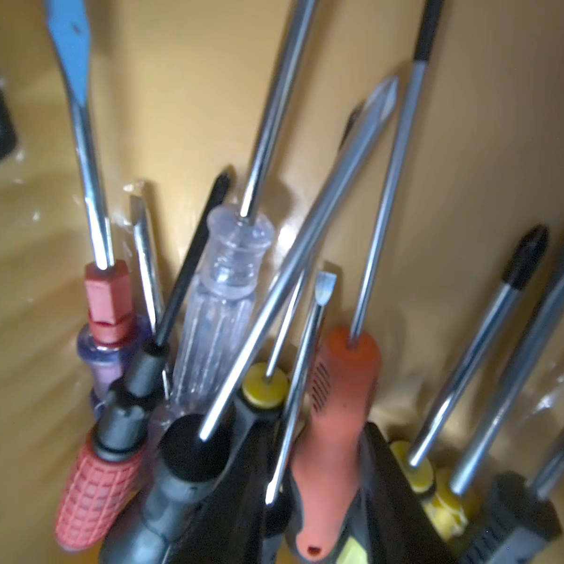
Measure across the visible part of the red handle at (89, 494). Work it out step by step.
Physical size ≈ 1.7 cm
Edges: (66, 487), (123, 506)
Size in pixels = √((123 − 66)² + (506 − 487)²) = 60 px
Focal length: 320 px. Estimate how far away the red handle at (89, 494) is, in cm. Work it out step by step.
Distance = focal length × physical size / size in pixels = 320 × 1.7 / 60 = 9.1 cm
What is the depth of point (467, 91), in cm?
6.1
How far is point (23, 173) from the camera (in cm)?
7.9
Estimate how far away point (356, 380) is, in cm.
8.0
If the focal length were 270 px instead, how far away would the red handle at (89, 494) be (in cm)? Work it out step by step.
Distance = focal length × physical size / size in pixels = 270 × 1.7 / 60 = 7.7 cm
